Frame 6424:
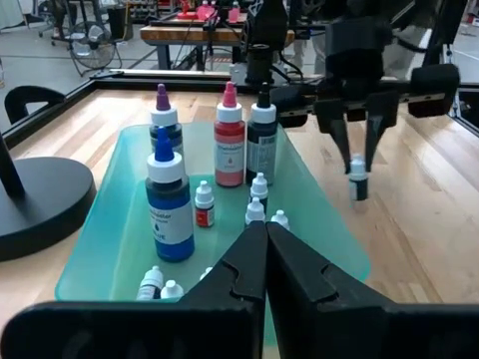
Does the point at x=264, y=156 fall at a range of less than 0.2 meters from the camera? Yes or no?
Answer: no
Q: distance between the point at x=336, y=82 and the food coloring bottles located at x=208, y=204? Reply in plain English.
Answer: They're about 0.187 meters apart.
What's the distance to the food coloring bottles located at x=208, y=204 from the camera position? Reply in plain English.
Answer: About 0.319 meters from the camera.
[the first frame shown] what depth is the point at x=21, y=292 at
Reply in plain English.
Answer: I'd estimate 0.254 meters.
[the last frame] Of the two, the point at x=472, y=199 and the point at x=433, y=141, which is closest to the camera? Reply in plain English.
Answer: Closer: the point at x=472, y=199
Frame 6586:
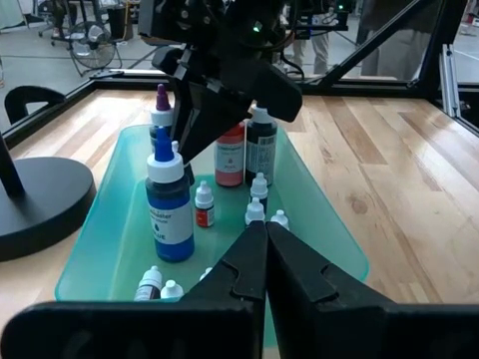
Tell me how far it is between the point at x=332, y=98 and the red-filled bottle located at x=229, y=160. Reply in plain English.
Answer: Somewhere around 0.411 meters.
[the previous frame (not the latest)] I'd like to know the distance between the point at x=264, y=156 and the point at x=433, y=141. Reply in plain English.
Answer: That's roughly 0.315 meters.
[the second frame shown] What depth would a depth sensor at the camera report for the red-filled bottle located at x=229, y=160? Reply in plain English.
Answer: Around 0.378 meters.
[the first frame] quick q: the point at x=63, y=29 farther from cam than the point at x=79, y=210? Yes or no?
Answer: yes
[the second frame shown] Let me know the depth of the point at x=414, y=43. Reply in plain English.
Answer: Approximately 0.732 meters.
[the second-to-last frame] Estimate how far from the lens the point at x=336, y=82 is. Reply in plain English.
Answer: 0.344 meters from the camera.
